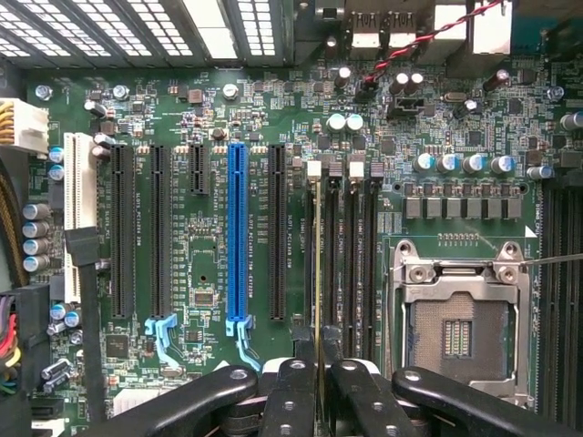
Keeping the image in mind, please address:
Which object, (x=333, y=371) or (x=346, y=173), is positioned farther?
(x=346, y=173)

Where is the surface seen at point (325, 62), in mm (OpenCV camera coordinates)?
(19, -85, 188)

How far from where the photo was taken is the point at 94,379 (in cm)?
18.9

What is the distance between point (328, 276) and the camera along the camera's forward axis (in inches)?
7.43

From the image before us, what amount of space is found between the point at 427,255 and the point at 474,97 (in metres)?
0.087

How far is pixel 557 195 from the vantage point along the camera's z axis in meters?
0.185

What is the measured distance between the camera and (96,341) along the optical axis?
0.188m

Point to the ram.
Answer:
(316, 274)

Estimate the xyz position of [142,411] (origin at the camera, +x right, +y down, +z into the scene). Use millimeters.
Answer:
(-33, 42, 80)

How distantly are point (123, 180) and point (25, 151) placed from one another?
0.052 meters

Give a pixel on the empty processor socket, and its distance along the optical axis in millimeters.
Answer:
[456, 332], 188 millimeters

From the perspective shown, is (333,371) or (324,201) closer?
(333,371)

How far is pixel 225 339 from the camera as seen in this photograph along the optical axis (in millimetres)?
193

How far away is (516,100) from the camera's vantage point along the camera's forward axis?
18.7 cm

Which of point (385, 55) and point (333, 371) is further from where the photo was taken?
point (385, 55)

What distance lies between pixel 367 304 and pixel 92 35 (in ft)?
0.599

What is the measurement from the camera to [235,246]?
0.183 m

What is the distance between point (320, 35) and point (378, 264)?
121 millimetres

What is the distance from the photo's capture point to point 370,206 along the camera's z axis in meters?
0.188
